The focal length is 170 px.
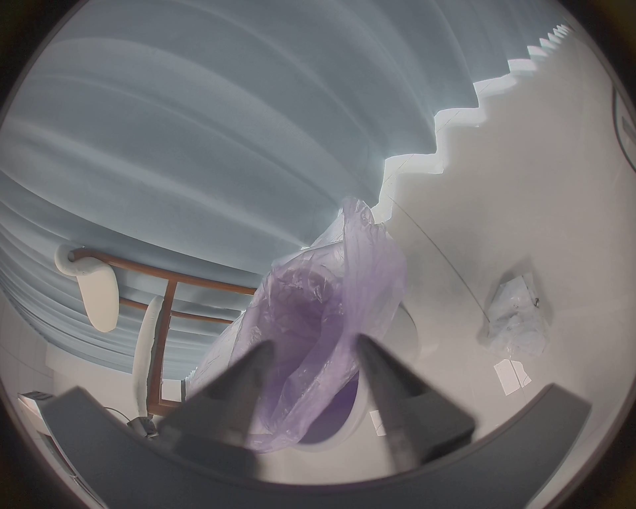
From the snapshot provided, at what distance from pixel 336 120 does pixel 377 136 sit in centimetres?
12.7

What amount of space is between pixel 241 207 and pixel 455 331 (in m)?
0.461

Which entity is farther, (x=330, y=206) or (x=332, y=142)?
(x=330, y=206)

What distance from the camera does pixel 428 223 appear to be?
0.334 meters

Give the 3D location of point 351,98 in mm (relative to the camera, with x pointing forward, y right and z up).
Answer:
(272, 69, 320)

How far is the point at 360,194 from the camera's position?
1.245 feet

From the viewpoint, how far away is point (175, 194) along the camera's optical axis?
1.112ft

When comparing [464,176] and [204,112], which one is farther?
[464,176]

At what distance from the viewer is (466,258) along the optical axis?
0.260 metres

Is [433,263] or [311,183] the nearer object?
[433,263]

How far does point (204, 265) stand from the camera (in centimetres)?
50.5

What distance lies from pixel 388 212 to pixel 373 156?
0.144 meters

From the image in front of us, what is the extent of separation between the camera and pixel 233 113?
0.696 ft

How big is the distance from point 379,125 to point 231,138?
1.044 feet

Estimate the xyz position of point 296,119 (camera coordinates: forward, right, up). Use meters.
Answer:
(0.227, -0.032, 0.213)

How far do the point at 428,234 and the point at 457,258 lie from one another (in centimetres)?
8.0

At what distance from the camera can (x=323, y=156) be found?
28.3 centimetres

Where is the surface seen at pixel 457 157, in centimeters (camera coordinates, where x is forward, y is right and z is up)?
(30.3, 33.2, 23.2)

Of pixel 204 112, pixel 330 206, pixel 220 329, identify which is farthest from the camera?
pixel 220 329

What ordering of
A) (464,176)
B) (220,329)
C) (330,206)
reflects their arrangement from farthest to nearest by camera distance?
(220,329) → (330,206) → (464,176)

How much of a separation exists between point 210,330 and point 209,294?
0.861 ft

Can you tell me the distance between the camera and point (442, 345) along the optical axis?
0.247 m

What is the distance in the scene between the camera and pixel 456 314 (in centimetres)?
24.8
